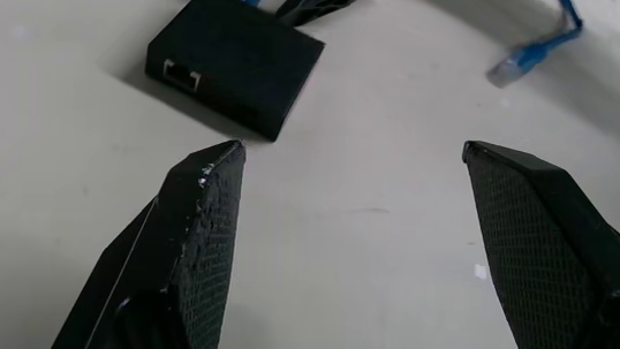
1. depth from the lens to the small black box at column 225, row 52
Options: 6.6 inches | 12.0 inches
6.6 inches
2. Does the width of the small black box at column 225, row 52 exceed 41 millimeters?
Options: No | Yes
Yes
